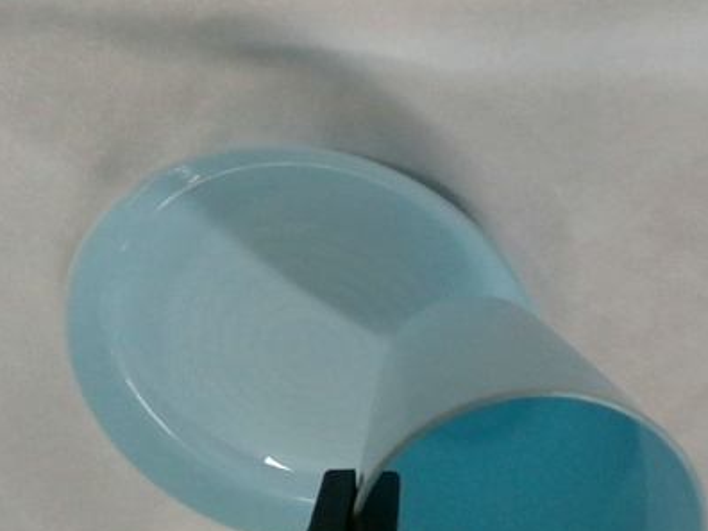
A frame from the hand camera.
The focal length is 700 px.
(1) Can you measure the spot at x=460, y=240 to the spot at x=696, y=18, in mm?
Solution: About 103 mm, straight-line.
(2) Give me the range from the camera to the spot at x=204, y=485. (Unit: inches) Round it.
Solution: Roughly 13 in.
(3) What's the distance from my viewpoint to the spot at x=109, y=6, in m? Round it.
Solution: 0.23 m from the camera.
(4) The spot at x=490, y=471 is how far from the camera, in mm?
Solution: Around 213 mm.
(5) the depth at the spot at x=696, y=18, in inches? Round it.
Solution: Estimated at 8 in.
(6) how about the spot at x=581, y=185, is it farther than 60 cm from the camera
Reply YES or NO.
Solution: NO
